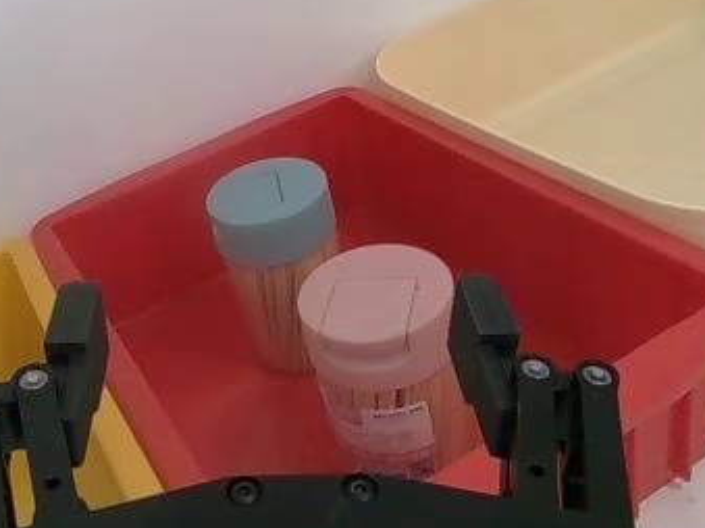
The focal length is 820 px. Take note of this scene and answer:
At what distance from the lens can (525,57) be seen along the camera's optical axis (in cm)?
50.0

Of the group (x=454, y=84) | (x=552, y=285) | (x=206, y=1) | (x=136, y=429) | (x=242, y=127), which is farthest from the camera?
(x=454, y=84)

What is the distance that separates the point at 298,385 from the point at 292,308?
0.039m

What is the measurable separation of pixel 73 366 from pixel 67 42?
10.12 inches

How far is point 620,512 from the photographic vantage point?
5.20 inches

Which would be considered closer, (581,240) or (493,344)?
(493,344)

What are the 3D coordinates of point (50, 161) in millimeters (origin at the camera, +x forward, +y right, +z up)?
(380, -145, 49)

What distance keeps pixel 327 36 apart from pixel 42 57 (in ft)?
0.492

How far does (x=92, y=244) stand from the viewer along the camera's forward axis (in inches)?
15.09

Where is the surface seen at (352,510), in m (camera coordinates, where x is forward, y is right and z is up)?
(0.109, 0.000, -0.032)

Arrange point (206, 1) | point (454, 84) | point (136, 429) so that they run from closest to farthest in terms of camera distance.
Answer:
point (136, 429)
point (206, 1)
point (454, 84)

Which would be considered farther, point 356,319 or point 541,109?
point 541,109

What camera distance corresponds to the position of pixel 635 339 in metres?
0.303

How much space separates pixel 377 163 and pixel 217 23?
0.106 metres

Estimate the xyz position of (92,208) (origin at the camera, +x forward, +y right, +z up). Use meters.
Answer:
(0.376, -0.123, 0.026)

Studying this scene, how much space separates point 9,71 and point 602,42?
361mm

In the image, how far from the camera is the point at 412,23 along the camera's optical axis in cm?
45.8

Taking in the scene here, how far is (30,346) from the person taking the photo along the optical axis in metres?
0.381

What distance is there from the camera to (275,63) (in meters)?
0.422

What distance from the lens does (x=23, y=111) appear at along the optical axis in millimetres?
363

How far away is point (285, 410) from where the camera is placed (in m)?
0.346

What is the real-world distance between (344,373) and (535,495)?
12.8cm

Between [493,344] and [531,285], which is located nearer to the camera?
[493,344]
